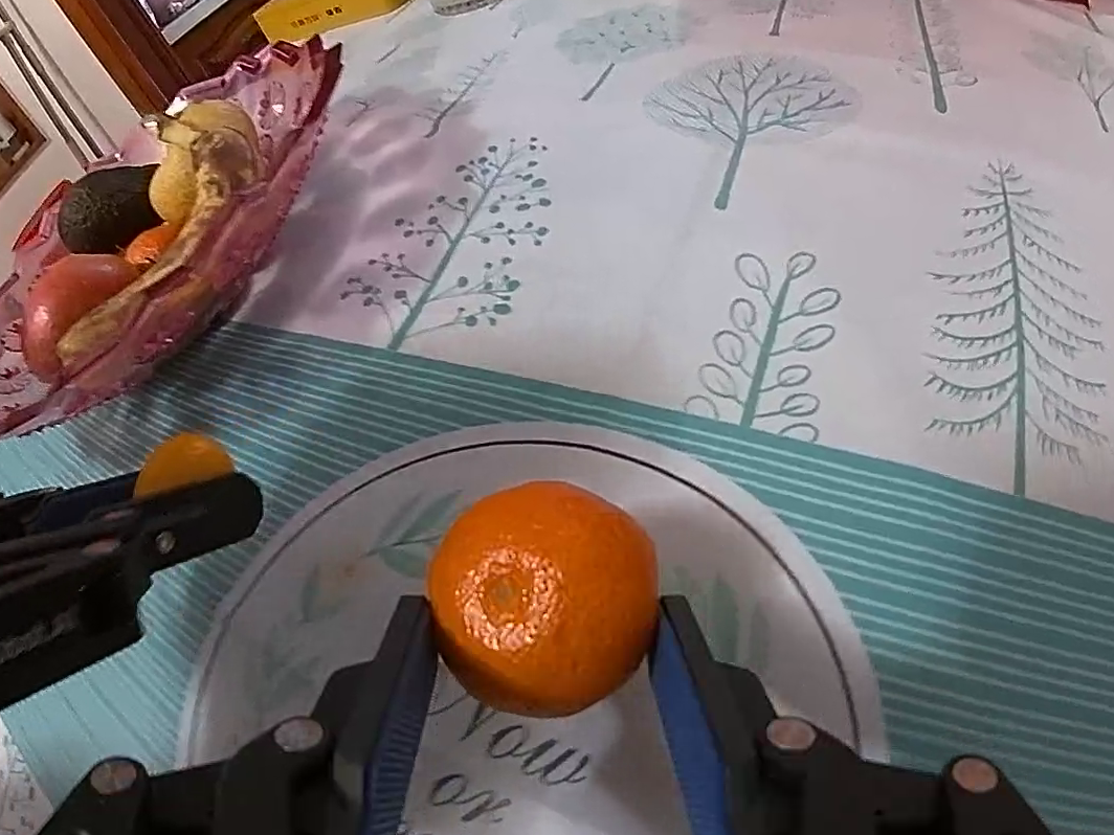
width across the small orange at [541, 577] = 4.2 centimeters
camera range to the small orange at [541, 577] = 10.8 centimeters
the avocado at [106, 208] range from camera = 28.5 centimeters
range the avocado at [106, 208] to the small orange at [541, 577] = 34.4 centimeters
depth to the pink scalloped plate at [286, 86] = 29.8 centimeters
